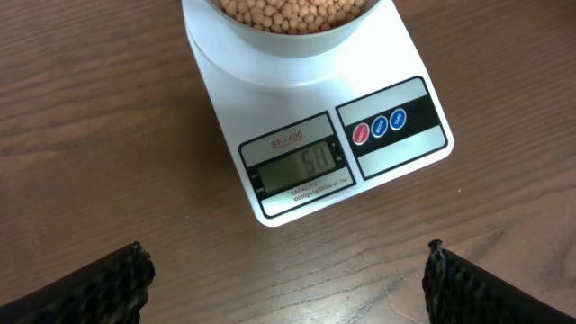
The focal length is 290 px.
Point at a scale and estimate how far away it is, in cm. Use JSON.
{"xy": [333, 121], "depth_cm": 20.7}
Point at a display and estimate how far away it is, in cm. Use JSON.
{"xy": [309, 162], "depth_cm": 20.4}
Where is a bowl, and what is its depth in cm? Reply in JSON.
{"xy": [292, 46], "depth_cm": 17.1}
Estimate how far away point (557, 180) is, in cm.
22.3
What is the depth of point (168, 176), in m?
0.22
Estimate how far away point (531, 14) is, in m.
0.24
